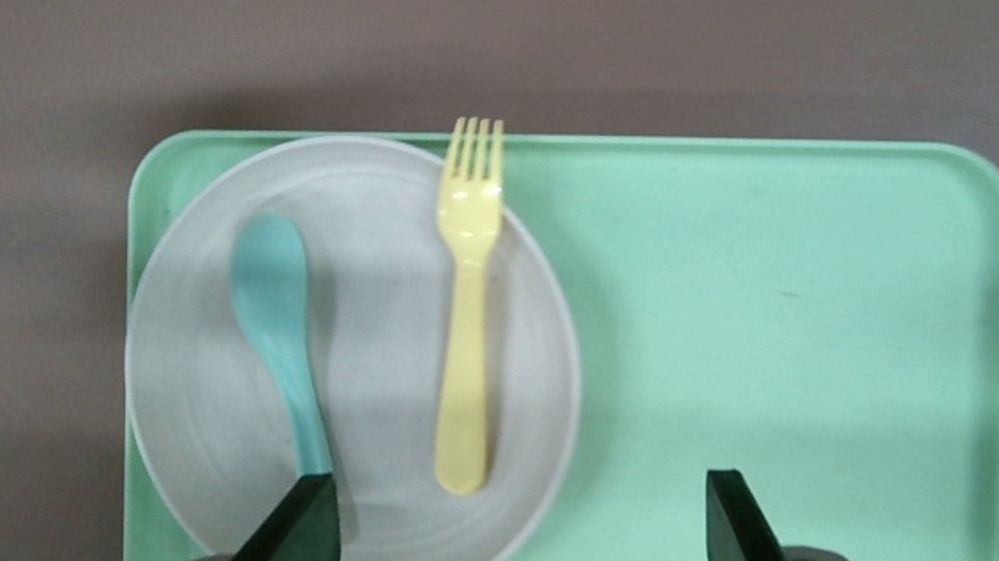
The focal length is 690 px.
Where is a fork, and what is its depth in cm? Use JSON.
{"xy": [468, 327], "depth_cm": 29.4}
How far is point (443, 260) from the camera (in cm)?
30.2
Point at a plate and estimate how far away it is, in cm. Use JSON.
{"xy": [378, 344], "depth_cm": 30.6}
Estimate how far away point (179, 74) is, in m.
0.321
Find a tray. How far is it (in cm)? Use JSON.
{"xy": [793, 344], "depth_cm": 28.4}
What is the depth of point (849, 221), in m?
0.280
